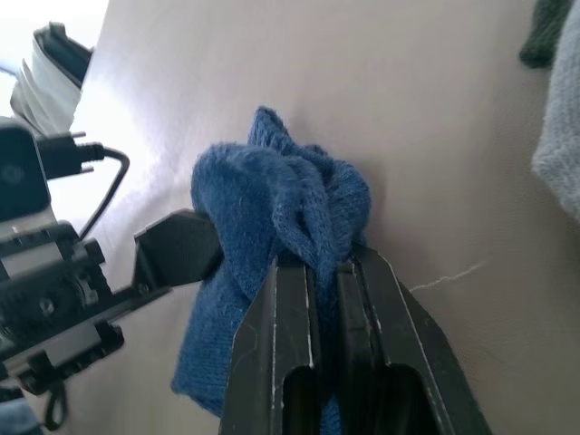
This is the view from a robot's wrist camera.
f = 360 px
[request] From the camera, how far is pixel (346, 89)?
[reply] Its depth is about 0.153 meters.
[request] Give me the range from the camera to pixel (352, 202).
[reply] Estimated at 0.097 meters.
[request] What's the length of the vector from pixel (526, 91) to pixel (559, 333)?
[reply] Around 0.063 meters, point to point.
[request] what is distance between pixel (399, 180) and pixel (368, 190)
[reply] Close to 0.024 meters.
